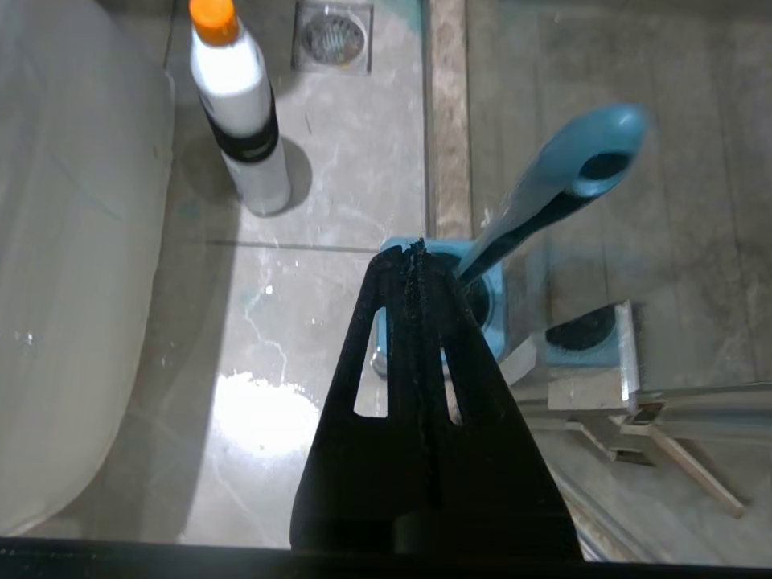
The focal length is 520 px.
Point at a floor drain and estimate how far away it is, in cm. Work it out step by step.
Pixel: (334, 25)
Edges: (293, 35), (370, 39)
Size in the image = √((370 - 293)² + (39 - 35)²) = 77 px
True size ≈ 10.0 cm
Distance = focal length · true size / size in the image = 520 · 10.0 / 77 = 67.5 cm
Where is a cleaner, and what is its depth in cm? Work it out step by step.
Pixel: (227, 61)
Edges: (206, 115), (272, 93)
Size in the image = √((272 - 206)² + (115 - 93)²) = 70 px
True size ≈ 5.6 cm
Distance = focal length · true size / size in the image = 520 · 5.6 / 70 = 41.6 cm
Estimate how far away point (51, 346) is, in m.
0.40
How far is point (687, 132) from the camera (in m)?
0.66
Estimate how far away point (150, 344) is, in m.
0.57
